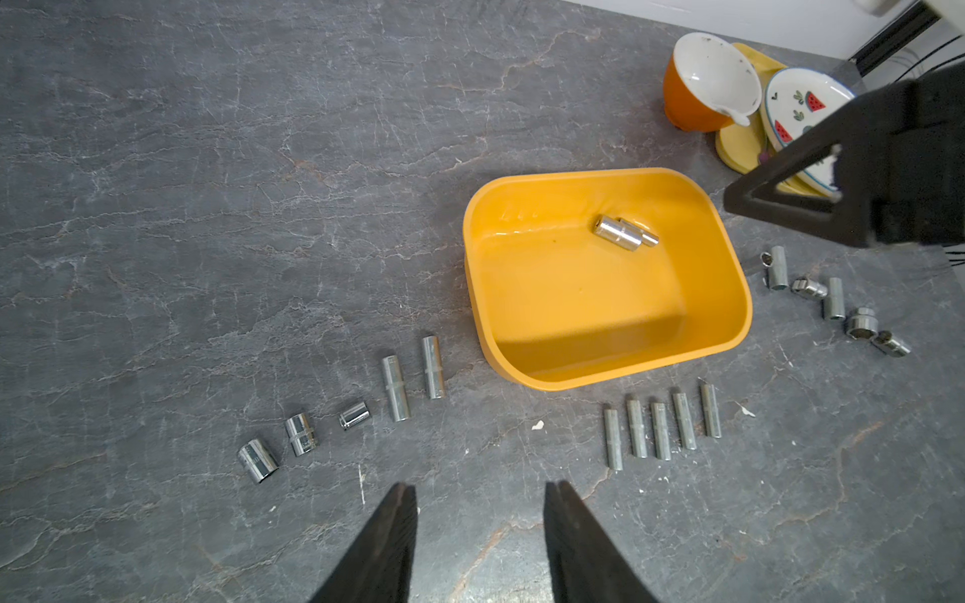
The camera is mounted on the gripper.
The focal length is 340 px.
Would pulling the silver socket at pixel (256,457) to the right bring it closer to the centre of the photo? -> yes
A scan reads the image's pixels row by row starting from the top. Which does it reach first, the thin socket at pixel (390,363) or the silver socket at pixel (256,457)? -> the thin socket
